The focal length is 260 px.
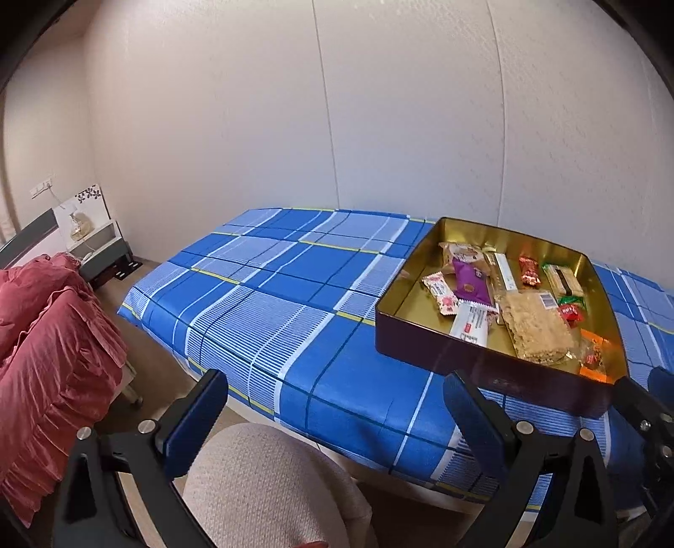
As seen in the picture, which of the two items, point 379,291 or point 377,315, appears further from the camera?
point 379,291

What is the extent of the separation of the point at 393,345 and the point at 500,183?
435 millimetres

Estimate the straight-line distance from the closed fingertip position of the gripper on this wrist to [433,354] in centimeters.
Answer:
12.0

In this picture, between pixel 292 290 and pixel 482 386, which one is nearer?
pixel 482 386

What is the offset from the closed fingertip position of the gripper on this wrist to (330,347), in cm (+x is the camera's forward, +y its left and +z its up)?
(13.7, 0.5, -2.0)

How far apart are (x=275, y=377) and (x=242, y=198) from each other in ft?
2.306

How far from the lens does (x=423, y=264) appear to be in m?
0.358

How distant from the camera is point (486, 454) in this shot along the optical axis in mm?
61

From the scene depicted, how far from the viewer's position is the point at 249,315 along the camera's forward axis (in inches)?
12.78

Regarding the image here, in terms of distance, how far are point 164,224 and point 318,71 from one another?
1124 mm

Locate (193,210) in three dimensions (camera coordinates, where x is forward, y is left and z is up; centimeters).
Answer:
(93.7, 59.7, 35.4)

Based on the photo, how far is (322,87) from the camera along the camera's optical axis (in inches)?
18.09

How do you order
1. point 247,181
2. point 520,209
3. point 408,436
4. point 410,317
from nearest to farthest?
point 408,436 → point 410,317 → point 520,209 → point 247,181

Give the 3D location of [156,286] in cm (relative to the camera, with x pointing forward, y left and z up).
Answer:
(43.1, 35.8, 1.5)

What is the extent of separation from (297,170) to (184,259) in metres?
0.365

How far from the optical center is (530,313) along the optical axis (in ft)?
0.737

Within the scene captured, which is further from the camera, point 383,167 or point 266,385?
point 383,167

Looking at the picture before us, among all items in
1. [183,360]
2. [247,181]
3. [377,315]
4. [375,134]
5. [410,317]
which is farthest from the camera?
[247,181]

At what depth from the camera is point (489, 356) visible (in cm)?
17.5

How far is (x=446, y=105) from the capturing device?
377 mm

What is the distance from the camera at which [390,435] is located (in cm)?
19.2

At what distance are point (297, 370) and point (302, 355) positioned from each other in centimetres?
1.9

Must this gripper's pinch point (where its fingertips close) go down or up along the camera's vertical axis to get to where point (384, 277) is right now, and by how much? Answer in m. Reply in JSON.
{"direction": "up", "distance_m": 0.059}

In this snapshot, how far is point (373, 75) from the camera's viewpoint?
0.399 m

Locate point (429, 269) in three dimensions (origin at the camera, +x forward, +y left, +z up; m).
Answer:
(0.363, -0.139, 0.037)

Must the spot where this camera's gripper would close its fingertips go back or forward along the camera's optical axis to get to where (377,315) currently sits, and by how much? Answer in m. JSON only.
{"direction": "forward", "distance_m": 0.098}

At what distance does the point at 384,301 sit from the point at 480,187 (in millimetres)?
395
